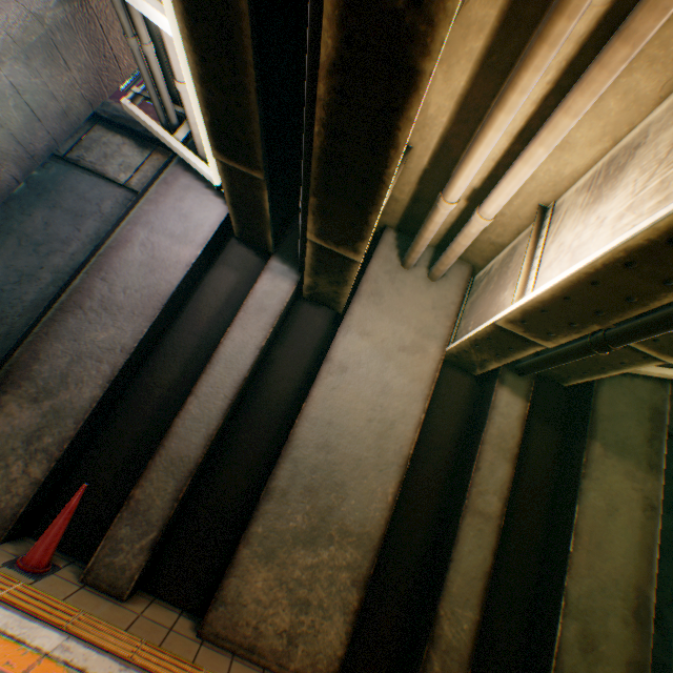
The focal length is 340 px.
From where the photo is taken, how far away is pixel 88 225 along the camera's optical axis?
5699 mm

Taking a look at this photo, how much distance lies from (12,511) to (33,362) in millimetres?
1659

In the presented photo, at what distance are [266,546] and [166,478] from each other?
54.6 inches

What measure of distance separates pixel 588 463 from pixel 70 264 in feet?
27.3

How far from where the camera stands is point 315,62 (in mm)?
2250

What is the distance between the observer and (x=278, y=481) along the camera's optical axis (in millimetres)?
4062

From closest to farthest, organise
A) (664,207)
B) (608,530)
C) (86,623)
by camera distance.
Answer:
(664,207)
(86,623)
(608,530)

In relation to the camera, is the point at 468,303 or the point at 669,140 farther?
the point at 468,303

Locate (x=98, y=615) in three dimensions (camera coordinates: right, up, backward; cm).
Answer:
(-223, -262, -315)

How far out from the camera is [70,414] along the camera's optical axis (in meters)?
3.99

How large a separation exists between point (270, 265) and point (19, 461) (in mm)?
3744

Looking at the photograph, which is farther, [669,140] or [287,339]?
[287,339]

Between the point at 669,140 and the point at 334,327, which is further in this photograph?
the point at 334,327

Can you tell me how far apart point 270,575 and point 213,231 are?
4528mm

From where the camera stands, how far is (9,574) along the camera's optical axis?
10.2ft

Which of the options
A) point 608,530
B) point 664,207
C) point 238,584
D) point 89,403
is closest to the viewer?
point 664,207

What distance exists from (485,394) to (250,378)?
3387 millimetres

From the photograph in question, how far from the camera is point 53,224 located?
561cm

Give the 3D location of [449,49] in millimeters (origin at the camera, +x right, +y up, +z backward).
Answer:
(1027, 2603, -3057)

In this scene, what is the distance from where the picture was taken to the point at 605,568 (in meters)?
4.21

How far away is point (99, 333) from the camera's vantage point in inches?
170

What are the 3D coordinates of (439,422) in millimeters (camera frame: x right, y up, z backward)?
(1492, -1248, -4898)

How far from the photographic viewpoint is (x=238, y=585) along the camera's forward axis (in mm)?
3689
